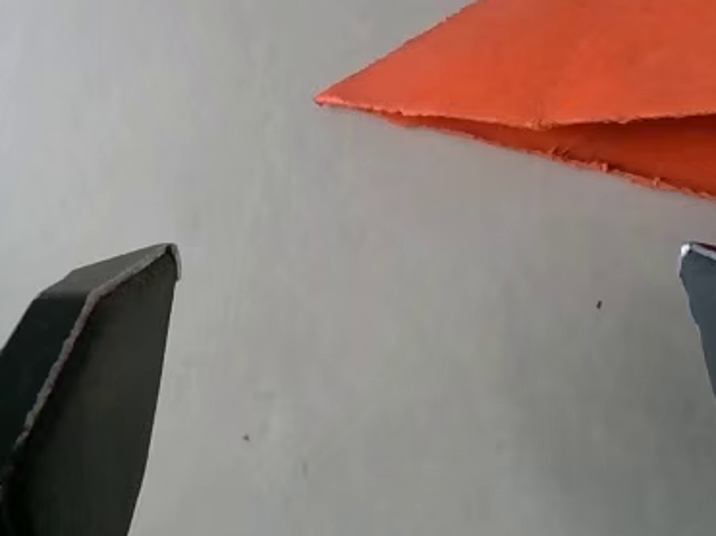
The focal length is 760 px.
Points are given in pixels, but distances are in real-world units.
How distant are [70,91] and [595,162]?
135 millimetres

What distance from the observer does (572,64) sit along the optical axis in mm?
119

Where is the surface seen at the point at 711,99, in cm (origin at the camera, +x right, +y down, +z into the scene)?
(4.9, -2.3, 10.2)

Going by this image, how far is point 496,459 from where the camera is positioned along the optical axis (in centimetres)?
12.2

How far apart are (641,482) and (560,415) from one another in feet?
0.050

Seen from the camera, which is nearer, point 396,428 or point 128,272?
point 128,272

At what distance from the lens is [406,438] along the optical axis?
0.130m

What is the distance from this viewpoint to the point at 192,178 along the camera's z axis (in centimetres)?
16.8

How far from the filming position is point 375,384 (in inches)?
5.33

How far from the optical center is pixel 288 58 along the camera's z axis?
0.165 meters

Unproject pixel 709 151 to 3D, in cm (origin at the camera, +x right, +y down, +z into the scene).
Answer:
(5.4, -1.8, 11.5)

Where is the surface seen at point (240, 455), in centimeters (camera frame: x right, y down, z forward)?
(-2.2, 3.4, 14.3)

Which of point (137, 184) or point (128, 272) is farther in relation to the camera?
point (137, 184)

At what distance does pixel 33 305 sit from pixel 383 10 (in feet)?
0.357

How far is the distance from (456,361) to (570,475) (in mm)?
26

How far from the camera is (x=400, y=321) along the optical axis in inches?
5.39

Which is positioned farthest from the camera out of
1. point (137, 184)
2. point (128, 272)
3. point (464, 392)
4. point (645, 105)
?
point (137, 184)

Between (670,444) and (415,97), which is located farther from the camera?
(415,97)

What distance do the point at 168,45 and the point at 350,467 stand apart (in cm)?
11.0

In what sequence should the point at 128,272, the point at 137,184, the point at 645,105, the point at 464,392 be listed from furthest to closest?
1. the point at 137,184
2. the point at 464,392
3. the point at 645,105
4. the point at 128,272

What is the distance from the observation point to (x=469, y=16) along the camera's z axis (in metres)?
0.143

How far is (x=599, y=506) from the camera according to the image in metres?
0.113

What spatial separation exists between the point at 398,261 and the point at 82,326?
77 mm
